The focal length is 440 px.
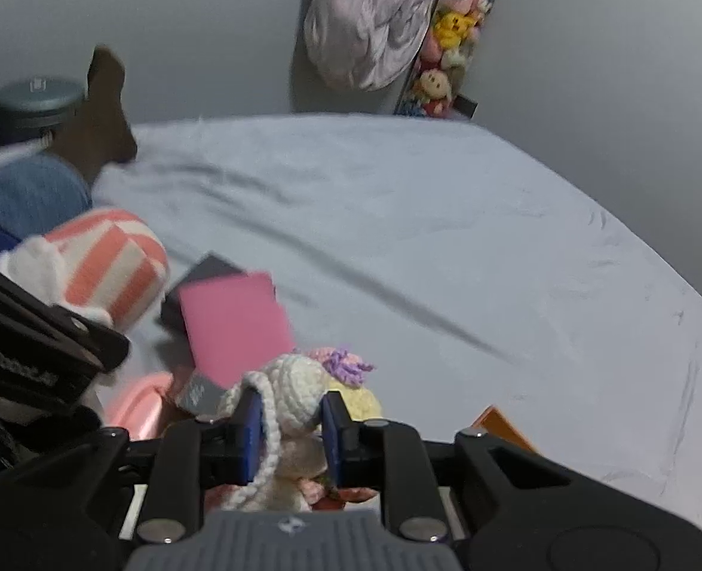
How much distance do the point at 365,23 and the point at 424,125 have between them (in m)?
0.59

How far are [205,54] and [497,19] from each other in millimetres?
1275

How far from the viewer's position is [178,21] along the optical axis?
1074 millimetres

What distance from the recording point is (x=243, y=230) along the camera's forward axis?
43.7 cm

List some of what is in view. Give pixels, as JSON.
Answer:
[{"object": "purple yarn flower", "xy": [345, 367]}]

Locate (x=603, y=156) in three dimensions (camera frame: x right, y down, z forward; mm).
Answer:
(1008, -504, 1516)

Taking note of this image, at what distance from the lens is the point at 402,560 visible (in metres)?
0.05

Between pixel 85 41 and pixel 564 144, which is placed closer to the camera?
pixel 85 41

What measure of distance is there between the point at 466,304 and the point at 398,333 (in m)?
0.11

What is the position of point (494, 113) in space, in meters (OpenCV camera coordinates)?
(0.659, -0.764, 1.840)

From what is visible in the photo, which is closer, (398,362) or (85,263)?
(85,263)

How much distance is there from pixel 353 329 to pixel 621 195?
1.58 meters

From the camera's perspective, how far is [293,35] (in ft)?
4.50

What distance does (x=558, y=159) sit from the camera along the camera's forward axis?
5.476 feet

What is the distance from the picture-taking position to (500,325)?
466 millimetres

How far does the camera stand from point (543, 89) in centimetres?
162.2

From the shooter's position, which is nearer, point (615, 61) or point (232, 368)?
point (232, 368)

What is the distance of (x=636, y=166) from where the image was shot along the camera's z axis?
4.668 feet
